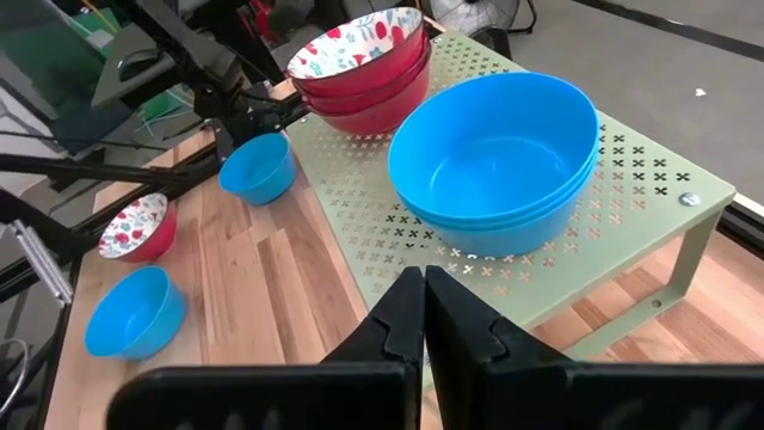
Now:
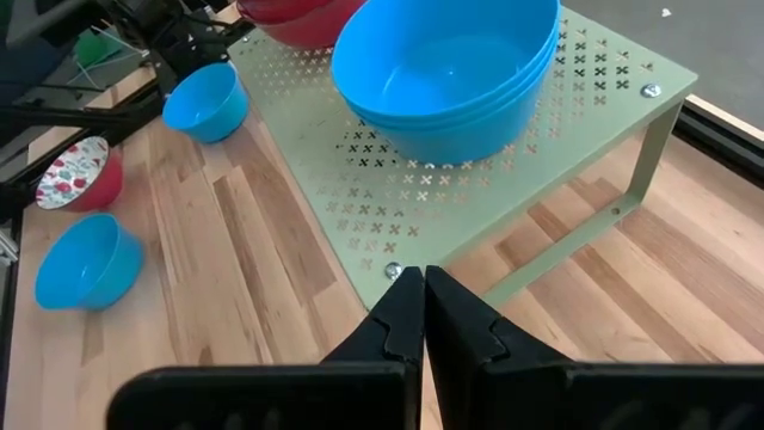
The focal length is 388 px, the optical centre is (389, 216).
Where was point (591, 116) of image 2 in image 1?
[631, 219]
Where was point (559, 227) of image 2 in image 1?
[598, 316]
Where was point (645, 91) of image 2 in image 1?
[683, 199]
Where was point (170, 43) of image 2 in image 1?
[232, 114]
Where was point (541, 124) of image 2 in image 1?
[581, 224]
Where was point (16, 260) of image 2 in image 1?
[69, 303]
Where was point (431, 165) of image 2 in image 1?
[473, 256]
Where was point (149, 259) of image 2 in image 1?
[191, 314]
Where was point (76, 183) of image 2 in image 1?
[134, 234]
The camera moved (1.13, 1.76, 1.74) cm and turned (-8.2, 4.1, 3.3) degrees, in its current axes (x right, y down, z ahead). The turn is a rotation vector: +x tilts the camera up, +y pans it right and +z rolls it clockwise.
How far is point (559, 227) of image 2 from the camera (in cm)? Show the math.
In image 1: (598, 316)
Lens distortion: small
Without the rotation = (598, 316) rotated by (8.2, -4.1, -3.3) degrees = (563, 246)
Parallax in y = 246 - 227 = 19 px
Pixels from centre = 246 - 216 = 30 px
Depth = (focal length · move down - pixels from centre · move ahead) / parallax = (388 · 1.76 - 30 · 1.74) / 19 = (682.88 - 52.2) / 19 = 630.68 / 19 = 33.2 cm
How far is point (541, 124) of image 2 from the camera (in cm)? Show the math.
In image 1: (581, 224)
Lens distortion: small
Without the rotation = (581, 224) rotated by (8.2, -4.1, -3.3) degrees = (548, 159)
Parallax in y = 159 - 124 = 35 px
Pixels from centre = 159 - 216 = -57 px
Depth = (focal length · move down - pixels from centre · move ahead) / parallax = (388 · 1.76 - (-57) · 1.74) / 35 = (682.88 - (-99.18)) / 35 = 782.06 / 35 = 22.3 cm
